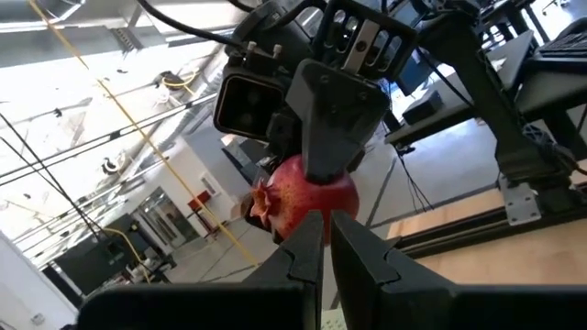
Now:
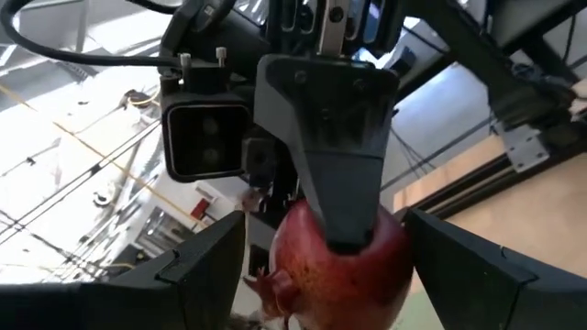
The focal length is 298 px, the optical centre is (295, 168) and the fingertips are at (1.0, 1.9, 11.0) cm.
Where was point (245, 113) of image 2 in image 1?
[280, 95]
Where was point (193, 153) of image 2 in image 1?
[235, 113]
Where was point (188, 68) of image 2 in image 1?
[251, 52]
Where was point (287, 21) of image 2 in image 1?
[330, 40]
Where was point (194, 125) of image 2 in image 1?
[242, 93]
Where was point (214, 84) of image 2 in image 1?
[265, 69]
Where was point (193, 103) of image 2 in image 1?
[248, 77]
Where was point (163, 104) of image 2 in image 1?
[226, 72]
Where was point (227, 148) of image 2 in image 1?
[259, 117]
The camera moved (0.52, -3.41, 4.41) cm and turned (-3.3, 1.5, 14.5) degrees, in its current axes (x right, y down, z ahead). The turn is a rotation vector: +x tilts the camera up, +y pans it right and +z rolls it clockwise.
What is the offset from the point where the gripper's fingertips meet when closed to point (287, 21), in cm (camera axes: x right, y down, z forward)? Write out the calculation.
In image 1: (330, 40)
Lens distortion: small
Without the rotation = (330, 40) rotated by (3.3, -1.5, -14.5) degrees = (287, 16)
Disparity in y = 16 - 21 = -5 px, too small to triangulate
Depth ~ 13.4 cm
Right of the camera = (x - centre x) * depth / focal length = (287 - 295) * 13.4 / 298 = -0.4 cm
Down from the camera = (y - centre y) * depth / focal length = (21 - 168) * 13.4 / 298 = -6.6 cm
From the fingertips = (right, down, depth) - fingertips = (-0.4, -6.6, 13.4) - (1.0, 1.9, 11.0) = (-1.4, -8.5, 2.4) cm
Would closing now pinch that exact spot? no
